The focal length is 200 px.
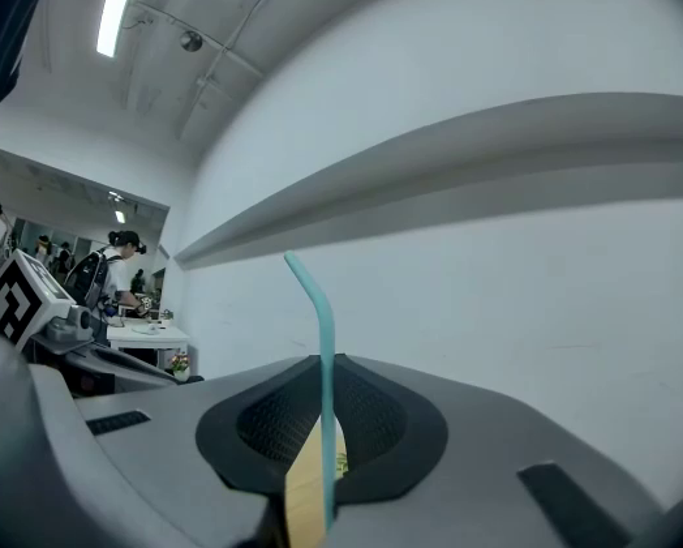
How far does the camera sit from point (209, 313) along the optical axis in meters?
1.236

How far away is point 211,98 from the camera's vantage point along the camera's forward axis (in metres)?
1.414

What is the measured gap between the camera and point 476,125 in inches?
11.67

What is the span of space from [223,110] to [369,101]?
2310mm

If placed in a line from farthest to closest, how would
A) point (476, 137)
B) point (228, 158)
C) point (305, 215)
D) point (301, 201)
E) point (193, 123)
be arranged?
point (193, 123) > point (228, 158) > point (305, 215) > point (301, 201) > point (476, 137)

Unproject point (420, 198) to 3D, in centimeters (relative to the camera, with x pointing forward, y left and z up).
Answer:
(48.6, -21.3, 19.8)

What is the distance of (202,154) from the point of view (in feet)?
7.122

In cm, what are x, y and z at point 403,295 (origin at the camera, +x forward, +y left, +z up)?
(47.9, -15.3, -5.4)

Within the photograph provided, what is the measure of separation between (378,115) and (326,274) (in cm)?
48.5

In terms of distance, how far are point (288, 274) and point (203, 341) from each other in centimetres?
105.3

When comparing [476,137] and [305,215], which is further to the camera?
[305,215]

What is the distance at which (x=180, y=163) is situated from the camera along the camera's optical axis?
1969 mm

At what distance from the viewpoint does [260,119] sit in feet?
3.059

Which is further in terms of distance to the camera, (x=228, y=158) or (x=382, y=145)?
(x=228, y=158)

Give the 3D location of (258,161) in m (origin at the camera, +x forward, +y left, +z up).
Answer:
(0.778, 0.381, 0.514)

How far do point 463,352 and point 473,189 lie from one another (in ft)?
1.240

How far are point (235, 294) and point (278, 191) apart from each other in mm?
679

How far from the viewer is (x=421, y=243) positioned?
46.9cm

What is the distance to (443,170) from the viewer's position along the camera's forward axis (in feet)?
1.482

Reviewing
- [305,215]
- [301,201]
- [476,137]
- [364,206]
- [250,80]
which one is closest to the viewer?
[476,137]

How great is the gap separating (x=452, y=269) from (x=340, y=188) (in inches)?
15.92

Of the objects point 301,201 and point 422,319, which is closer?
point 422,319

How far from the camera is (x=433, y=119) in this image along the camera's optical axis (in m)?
0.315
